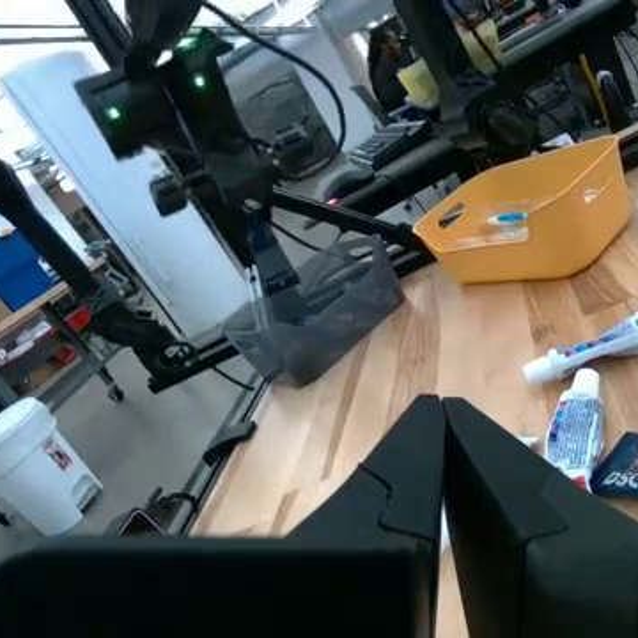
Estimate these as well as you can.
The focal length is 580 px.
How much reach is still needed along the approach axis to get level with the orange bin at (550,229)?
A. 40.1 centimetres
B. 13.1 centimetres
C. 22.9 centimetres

A. 40.1 centimetres

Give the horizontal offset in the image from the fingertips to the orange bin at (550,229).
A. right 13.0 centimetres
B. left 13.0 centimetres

A. right 13.0 centimetres

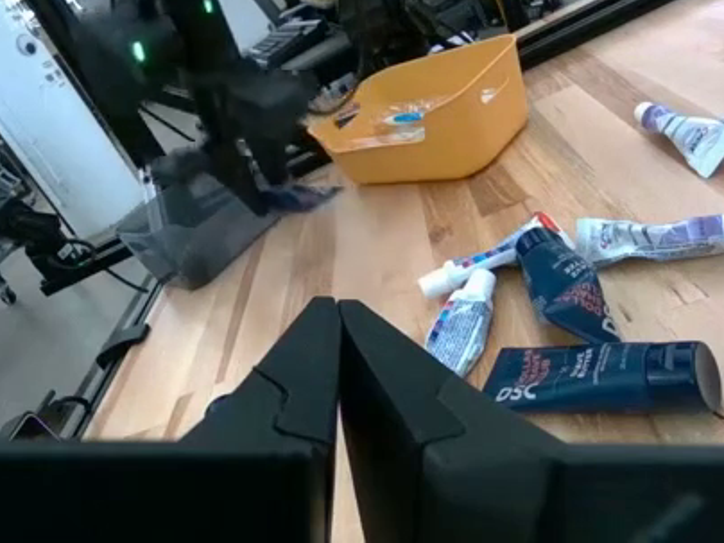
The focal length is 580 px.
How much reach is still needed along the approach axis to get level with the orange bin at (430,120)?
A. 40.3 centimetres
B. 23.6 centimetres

A. 40.3 centimetres

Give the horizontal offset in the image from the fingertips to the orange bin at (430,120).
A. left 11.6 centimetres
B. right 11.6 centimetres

B. right 11.6 centimetres

